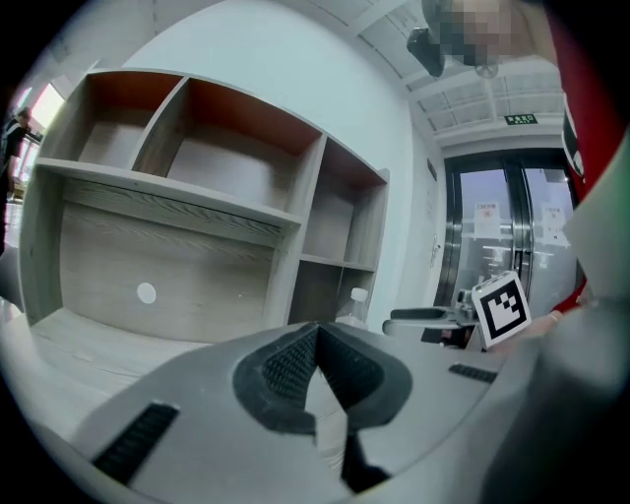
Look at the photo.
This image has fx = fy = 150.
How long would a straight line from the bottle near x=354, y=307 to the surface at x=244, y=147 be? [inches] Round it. 18 in.
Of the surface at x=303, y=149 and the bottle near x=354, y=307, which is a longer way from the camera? The surface at x=303, y=149.
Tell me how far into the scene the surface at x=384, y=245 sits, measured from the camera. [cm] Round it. 67 cm.
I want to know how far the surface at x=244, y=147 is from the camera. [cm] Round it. 30 cm.
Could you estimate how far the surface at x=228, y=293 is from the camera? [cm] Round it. 32 cm.
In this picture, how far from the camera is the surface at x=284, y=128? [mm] 266 mm.
